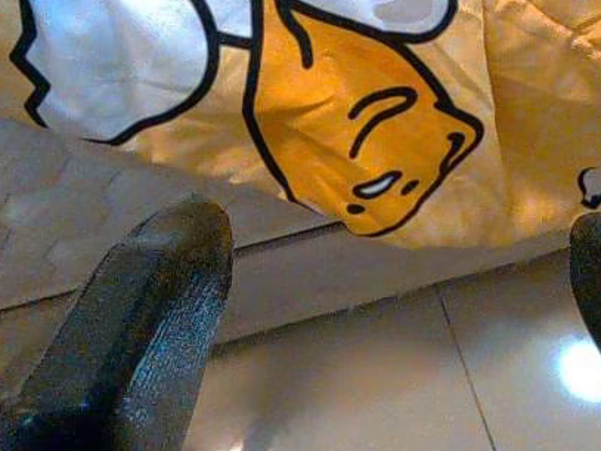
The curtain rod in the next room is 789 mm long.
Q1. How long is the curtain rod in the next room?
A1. The curtain rod in the next room is 789 mm long.

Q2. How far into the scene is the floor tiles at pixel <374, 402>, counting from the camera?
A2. 688 millimeters

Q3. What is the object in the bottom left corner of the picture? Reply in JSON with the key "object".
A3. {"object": "dark gripper finger"}

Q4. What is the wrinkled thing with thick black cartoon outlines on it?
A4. A piece of printed fabric

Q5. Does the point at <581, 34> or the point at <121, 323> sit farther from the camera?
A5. the point at <581, 34>

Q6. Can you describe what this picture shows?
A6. A yellow-orange fabric with cartoon drawings outlined in black hangs above a shiny tiled floor, with dark gripper fingers at the edges of the view.

